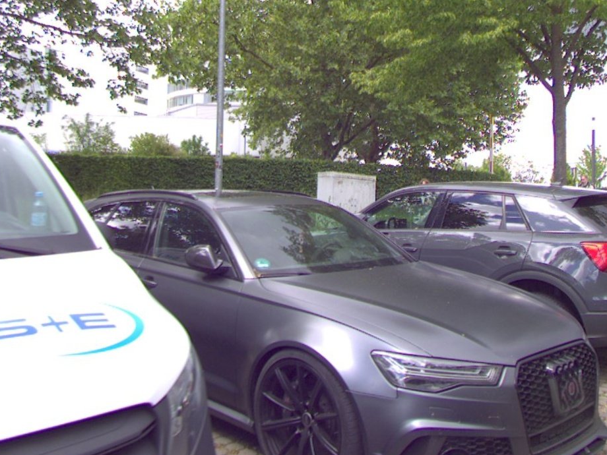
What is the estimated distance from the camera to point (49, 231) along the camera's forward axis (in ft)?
8.65

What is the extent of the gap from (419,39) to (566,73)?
226 cm

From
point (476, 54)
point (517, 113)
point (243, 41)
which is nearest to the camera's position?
point (476, 54)

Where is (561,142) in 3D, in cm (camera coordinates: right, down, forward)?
(341, -109, 874)

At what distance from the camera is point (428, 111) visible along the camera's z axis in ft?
66.9

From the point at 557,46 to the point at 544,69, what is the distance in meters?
1.05

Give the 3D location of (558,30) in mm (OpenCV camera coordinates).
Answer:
(3397, -2535, 8723)

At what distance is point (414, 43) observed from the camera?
8.01 metres

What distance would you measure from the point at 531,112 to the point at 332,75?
1687 centimetres

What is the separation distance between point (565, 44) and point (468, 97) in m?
12.7

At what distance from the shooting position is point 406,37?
320 inches

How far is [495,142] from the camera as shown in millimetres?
33676

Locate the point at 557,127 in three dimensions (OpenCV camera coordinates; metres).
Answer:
(3.37, -1.28, 8.76)

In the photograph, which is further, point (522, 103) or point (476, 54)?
point (522, 103)

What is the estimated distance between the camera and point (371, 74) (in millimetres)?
9138

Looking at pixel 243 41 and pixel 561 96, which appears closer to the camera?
pixel 561 96

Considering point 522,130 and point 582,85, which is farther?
point 522,130

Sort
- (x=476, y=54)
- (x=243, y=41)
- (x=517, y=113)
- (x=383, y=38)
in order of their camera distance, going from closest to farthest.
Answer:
(x=383, y=38) < (x=476, y=54) < (x=243, y=41) < (x=517, y=113)

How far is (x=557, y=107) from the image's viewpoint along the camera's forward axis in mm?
8774

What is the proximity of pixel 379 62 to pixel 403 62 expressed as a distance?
1411 millimetres

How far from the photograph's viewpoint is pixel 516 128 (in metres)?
34.2

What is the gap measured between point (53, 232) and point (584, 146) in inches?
2621

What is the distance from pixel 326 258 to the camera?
4.70m
